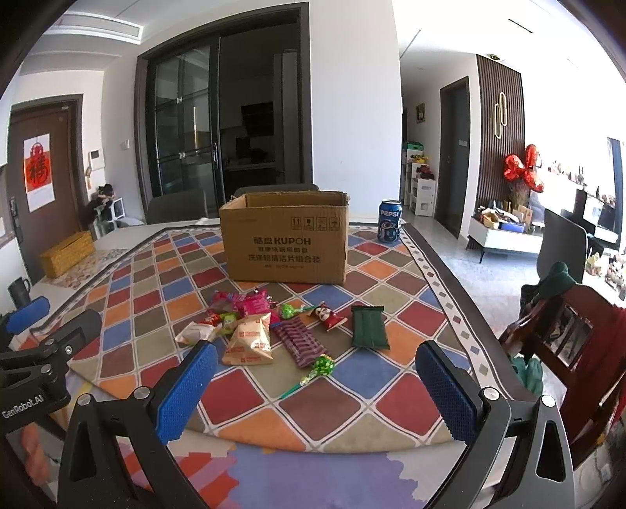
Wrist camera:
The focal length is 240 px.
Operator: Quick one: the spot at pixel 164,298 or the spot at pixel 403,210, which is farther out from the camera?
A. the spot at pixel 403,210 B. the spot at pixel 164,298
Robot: A. the spot at pixel 403,210
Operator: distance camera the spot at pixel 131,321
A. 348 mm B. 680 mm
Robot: A. 348 mm
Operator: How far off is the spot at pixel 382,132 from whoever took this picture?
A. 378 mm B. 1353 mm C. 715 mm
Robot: B. 1353 mm
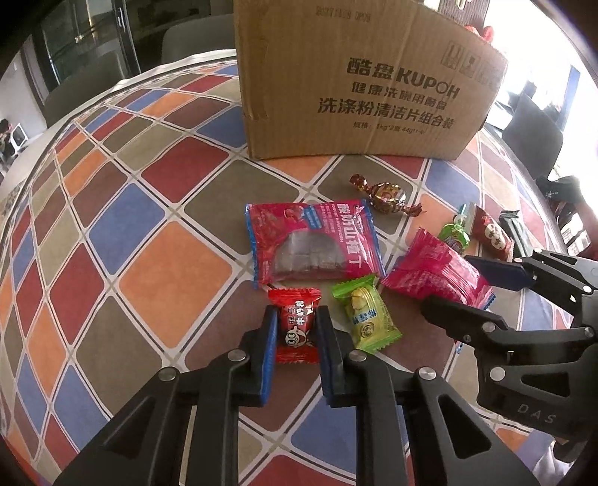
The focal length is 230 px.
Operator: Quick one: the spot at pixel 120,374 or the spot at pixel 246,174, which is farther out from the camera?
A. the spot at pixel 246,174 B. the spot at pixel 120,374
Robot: A. the spot at pixel 246,174
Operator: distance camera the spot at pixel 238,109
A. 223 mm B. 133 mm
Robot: A. 223 mm
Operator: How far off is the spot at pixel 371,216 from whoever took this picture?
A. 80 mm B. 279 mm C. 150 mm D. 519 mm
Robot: C. 150 mm
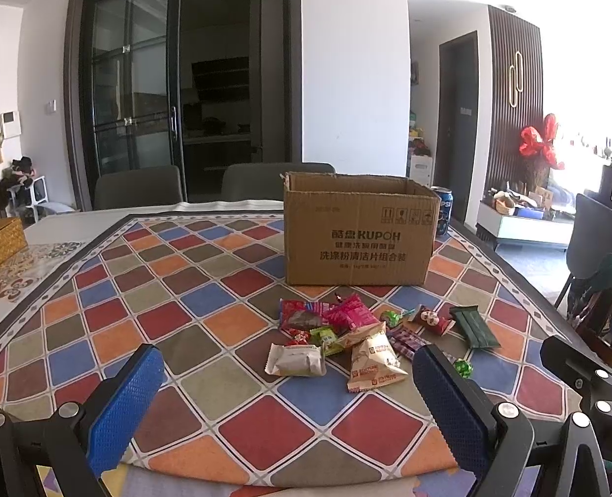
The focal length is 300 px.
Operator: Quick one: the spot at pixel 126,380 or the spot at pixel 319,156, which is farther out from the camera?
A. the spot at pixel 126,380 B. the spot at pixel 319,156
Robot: B. the spot at pixel 319,156
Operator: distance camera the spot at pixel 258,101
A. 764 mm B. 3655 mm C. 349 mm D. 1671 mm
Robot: D. 1671 mm
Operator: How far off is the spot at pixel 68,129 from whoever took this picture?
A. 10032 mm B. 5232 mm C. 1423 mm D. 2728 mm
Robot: C. 1423 mm
